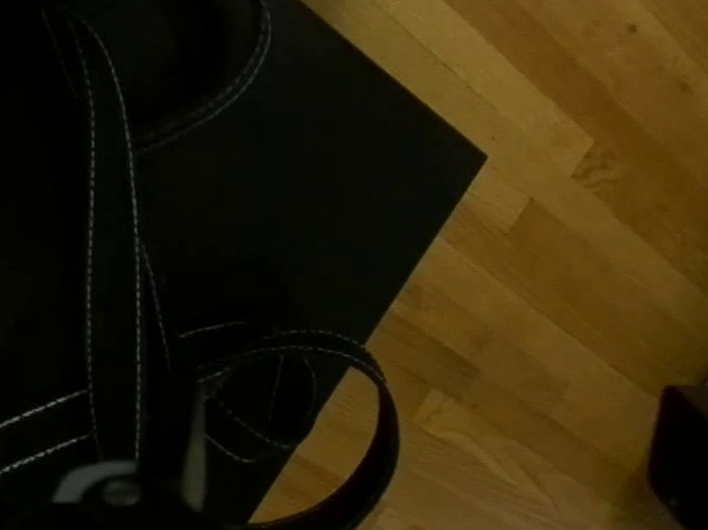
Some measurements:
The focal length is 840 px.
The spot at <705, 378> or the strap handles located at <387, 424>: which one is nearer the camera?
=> the strap handles located at <387, 424>
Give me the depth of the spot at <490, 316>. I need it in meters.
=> ~1.161 meters
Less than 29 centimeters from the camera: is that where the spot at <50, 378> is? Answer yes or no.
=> no
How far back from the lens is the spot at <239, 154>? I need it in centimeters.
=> ~49.9 centimeters
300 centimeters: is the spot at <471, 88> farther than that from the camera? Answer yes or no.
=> no
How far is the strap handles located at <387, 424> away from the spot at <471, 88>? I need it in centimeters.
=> ~67.9 centimeters
